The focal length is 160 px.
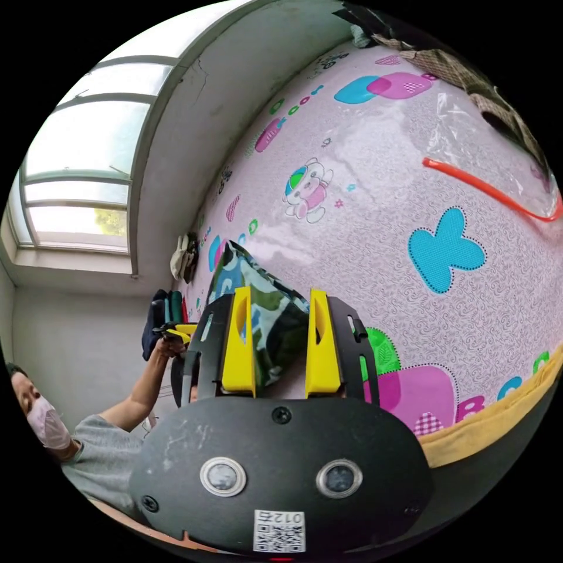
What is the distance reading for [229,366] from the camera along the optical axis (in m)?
0.065

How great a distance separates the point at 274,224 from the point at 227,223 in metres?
0.300

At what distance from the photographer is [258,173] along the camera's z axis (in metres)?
0.435

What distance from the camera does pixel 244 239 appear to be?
1.496ft

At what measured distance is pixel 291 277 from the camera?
1.013ft

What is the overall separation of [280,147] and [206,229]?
0.570 meters

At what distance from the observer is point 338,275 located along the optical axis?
235mm

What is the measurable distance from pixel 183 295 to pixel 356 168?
4.305 ft

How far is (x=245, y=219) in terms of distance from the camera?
464 mm

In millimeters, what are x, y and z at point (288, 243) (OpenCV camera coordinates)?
(12, -86, 319)

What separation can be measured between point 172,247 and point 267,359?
4.470 ft

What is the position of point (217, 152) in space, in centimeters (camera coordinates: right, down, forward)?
(-34.4, -69.9, 65.2)

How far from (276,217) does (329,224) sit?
0.148 meters

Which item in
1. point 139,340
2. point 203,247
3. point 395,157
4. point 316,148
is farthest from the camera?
point 139,340

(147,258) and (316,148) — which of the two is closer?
(316,148)

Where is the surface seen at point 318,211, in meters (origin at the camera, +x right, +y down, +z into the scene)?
(0.063, -0.132, 0.268)

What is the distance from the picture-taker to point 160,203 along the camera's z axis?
0.780 meters

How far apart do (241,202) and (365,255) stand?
45.5 cm

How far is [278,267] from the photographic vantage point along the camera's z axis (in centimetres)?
33.6

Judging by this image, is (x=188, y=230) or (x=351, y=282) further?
(x=188, y=230)

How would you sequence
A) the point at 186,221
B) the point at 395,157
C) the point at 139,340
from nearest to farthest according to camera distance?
the point at 395,157 → the point at 186,221 → the point at 139,340

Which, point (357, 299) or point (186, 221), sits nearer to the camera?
point (357, 299)

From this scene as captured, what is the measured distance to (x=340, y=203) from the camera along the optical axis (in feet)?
0.772
